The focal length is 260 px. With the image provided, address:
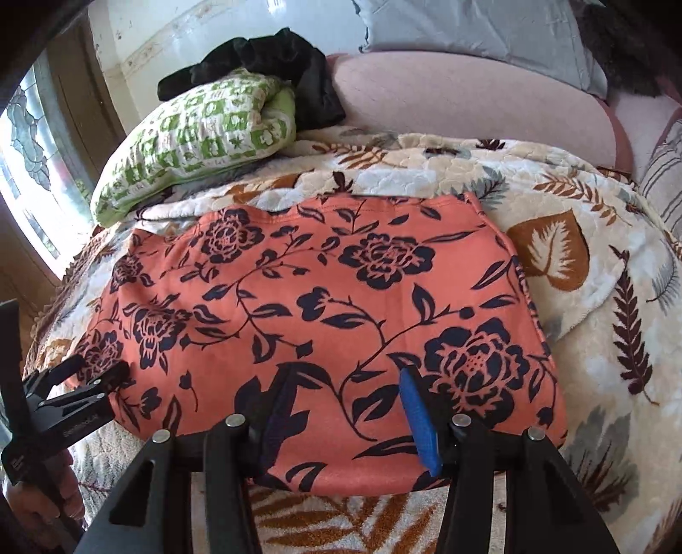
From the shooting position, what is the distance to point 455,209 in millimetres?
243

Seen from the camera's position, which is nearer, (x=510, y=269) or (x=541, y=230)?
(x=510, y=269)

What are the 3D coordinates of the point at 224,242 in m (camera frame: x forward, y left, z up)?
(0.256, 0.131, 0.063)

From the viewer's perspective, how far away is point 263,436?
7.1 cm

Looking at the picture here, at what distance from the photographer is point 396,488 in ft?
0.343

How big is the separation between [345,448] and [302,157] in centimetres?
45.5

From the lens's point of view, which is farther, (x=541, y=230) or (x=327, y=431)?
(x=541, y=230)

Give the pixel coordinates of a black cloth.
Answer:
[264, 59]

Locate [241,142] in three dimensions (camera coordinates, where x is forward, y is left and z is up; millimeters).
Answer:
(340, 167, 254)

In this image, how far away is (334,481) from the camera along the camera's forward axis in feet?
0.360

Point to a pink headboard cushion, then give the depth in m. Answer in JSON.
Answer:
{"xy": [469, 102], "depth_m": 0.331}

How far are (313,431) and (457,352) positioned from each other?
0.310 feet

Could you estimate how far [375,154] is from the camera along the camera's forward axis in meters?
0.371

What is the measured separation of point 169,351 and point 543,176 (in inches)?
20.78

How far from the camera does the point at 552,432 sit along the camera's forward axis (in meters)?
0.092

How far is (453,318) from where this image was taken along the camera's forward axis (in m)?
0.161

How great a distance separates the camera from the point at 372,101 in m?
0.371

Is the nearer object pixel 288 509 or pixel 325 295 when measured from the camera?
pixel 288 509

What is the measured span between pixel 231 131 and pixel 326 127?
0.175 meters

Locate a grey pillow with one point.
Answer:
[489,30]
